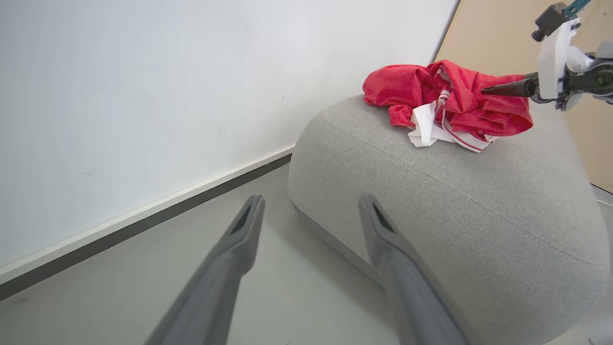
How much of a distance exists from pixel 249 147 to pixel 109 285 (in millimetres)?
421

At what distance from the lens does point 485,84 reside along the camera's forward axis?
38.4 centimetres

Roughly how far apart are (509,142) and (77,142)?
729mm

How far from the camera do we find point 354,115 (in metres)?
0.45

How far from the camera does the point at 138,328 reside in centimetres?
38.4

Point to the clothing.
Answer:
(450,101)

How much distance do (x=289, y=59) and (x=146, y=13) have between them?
334 millimetres

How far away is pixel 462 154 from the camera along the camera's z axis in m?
0.37

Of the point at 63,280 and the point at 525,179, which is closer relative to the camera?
the point at 525,179

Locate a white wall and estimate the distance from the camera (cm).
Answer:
(143,96), 39.4 cm

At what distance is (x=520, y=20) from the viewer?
97.4 cm

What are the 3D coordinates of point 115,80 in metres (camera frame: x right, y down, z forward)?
(-0.290, -0.133, 0.353)

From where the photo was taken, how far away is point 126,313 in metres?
0.40

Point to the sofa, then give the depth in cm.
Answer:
(431, 201), 34.8 cm

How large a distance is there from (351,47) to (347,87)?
0.15 m

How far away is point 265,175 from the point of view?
0.75m

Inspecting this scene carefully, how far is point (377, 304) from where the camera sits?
1.613 ft

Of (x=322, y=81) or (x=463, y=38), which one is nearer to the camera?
(x=322, y=81)

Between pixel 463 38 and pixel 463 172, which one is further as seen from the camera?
pixel 463 38

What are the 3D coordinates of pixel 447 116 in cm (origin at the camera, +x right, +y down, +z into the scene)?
(23.8, -8.3, 38.1)
